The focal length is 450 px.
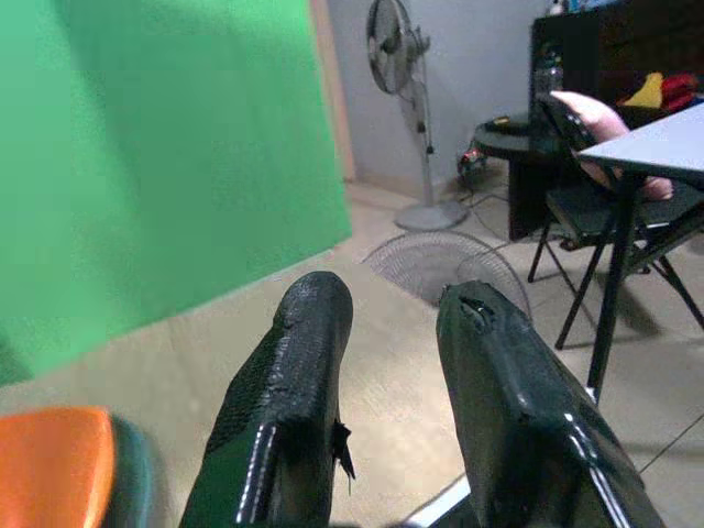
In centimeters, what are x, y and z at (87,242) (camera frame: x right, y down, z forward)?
(-25.5, -2.2, 42.5)

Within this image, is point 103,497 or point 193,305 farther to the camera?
point 193,305

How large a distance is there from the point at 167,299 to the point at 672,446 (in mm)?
1048

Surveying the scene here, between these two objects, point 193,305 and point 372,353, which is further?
point 193,305

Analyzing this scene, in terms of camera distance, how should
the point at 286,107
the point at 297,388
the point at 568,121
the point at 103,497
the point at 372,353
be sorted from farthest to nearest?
the point at 568,121, the point at 286,107, the point at 372,353, the point at 103,497, the point at 297,388

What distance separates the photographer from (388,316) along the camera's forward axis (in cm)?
43.2

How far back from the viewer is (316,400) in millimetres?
61

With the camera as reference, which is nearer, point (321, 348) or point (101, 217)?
point (321, 348)

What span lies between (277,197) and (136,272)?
6.53 inches

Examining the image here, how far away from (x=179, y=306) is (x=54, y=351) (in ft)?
0.402

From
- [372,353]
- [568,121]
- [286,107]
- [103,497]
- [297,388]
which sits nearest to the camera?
[297,388]

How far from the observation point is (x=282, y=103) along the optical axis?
47.4cm

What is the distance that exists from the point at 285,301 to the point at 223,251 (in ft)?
1.410

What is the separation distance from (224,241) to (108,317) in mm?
139

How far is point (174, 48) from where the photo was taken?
41.0 cm

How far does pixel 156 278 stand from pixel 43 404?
15.2 centimetres

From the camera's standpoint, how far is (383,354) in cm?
38.5

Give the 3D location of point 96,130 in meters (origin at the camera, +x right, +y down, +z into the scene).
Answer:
(-0.233, -0.121, 0.400)

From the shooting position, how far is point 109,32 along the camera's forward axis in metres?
0.383

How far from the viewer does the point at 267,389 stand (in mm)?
62

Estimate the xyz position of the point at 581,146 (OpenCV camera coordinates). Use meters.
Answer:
(0.533, -0.280, 1.056)

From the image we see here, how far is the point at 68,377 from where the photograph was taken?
0.450 meters

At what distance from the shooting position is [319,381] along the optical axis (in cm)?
6.4
